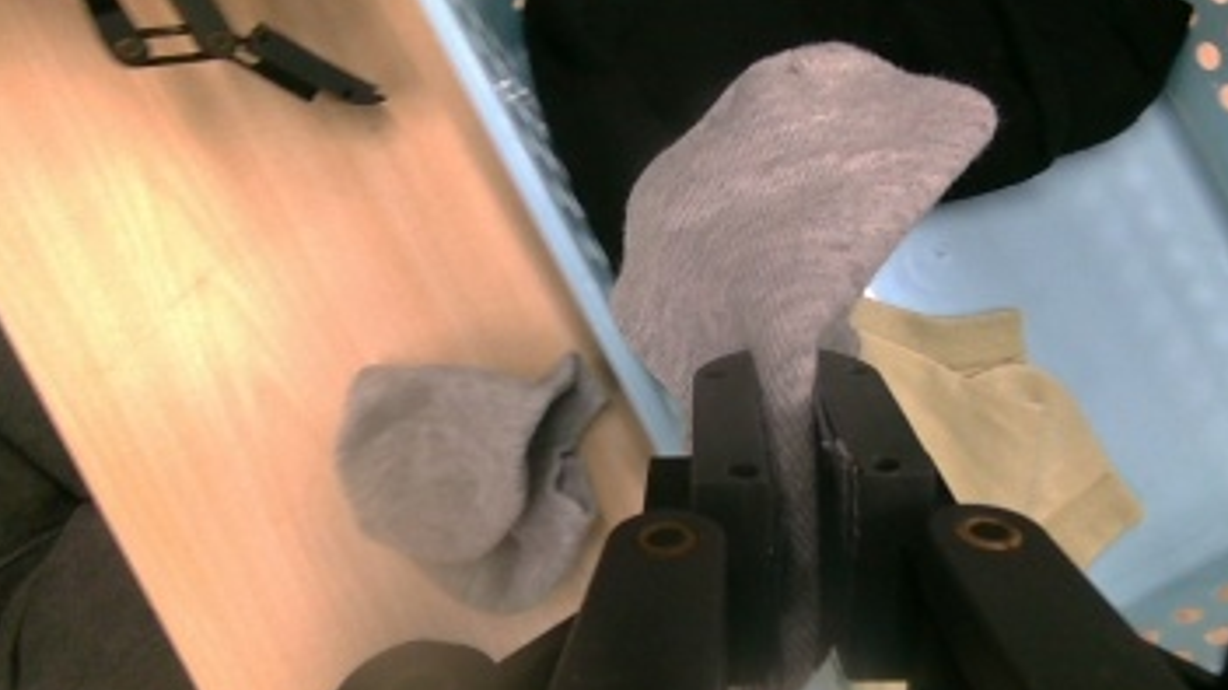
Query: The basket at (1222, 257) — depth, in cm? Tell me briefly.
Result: Maybe 25.8 centimetres.
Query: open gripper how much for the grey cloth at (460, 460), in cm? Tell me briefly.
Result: Best guess: 7.8 centimetres.
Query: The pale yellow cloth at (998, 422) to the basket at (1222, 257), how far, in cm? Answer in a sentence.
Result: I'd say 9.8 centimetres.
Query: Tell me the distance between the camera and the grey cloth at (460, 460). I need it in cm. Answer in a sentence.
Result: It's roughly 24.6 centimetres from the lens.
